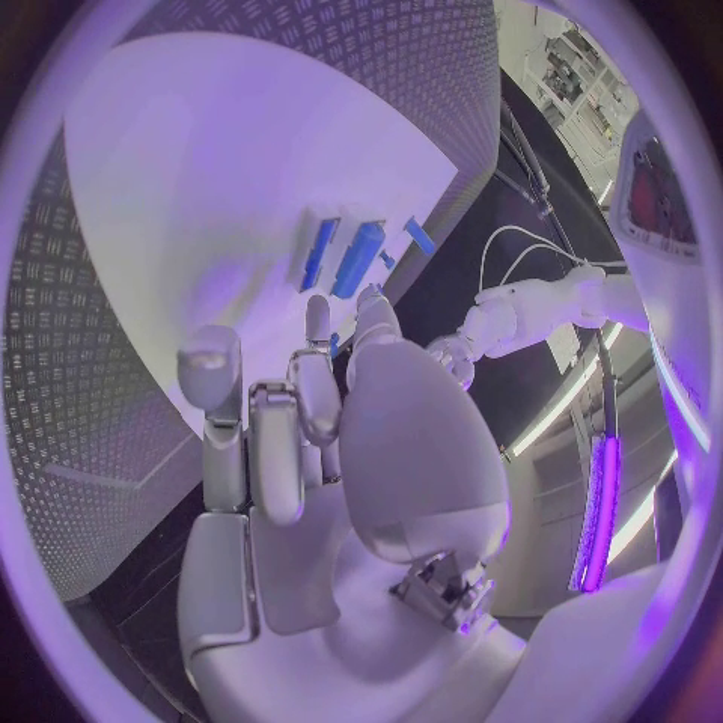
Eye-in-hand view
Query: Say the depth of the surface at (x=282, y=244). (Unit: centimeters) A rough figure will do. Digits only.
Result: 11
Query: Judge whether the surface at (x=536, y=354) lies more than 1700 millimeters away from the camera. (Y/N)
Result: N
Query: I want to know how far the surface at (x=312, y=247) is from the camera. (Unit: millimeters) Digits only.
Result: 121
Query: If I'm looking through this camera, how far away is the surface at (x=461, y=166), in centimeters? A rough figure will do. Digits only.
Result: 23
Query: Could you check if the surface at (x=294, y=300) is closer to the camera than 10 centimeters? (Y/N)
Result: N
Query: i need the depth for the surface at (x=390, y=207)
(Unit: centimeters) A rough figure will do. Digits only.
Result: 18
